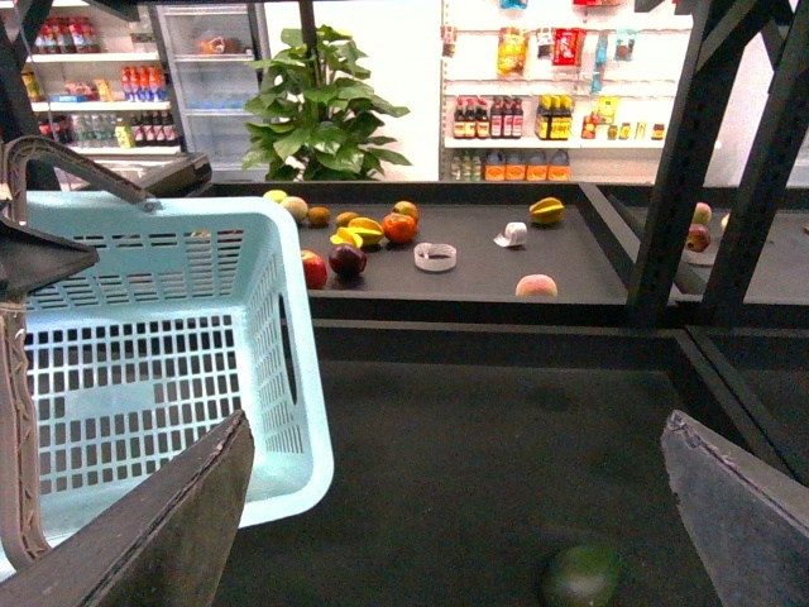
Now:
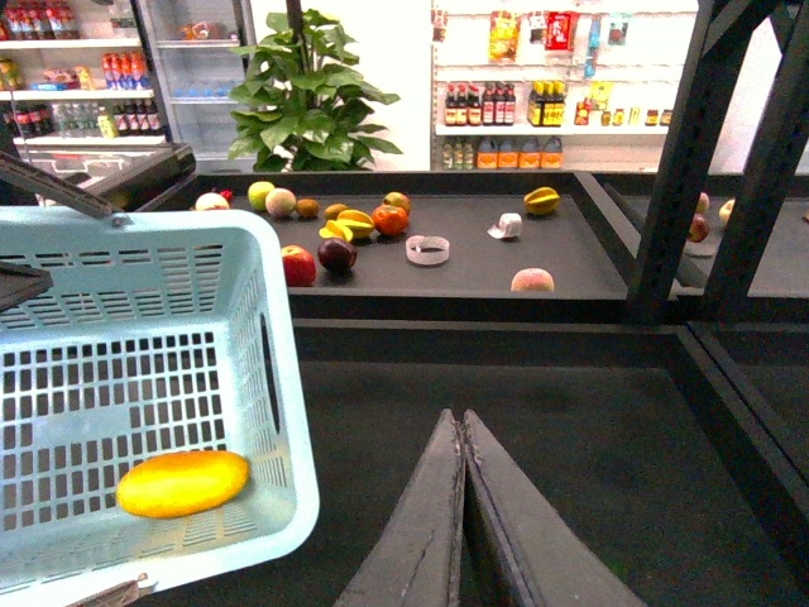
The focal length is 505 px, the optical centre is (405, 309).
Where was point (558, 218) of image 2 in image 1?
[562, 227]
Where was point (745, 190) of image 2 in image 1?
[740, 200]
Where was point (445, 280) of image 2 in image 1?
[452, 284]
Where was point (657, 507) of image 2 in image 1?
[653, 499]
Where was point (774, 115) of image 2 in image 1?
[766, 128]
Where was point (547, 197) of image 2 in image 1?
[552, 207]
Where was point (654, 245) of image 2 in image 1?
[651, 252]
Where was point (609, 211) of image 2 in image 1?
[612, 221]
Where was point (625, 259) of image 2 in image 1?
[626, 266]
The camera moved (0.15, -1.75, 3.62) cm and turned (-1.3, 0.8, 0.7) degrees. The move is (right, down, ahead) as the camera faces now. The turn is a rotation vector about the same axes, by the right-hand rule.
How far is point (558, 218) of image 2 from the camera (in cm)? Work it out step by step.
In image 1: (562, 227)
Lens distortion: small
Without the rotation = (562, 227) rotated by (1.3, -0.8, -0.7) degrees = (554, 214)
Disparity in x = 554 - 558 = -4 px, too small to triangulate
Estimated depth ≈ 135.6 cm
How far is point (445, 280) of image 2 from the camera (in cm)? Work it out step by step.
In image 1: (452, 284)
Lens distortion: small
Without the rotation = (452, 284) rotated by (1.3, -0.8, -0.7) degrees = (445, 272)
Disparity in y = 272 - 280 = -8 px, too small to triangulate
Estimated depth ≈ 108.6 cm
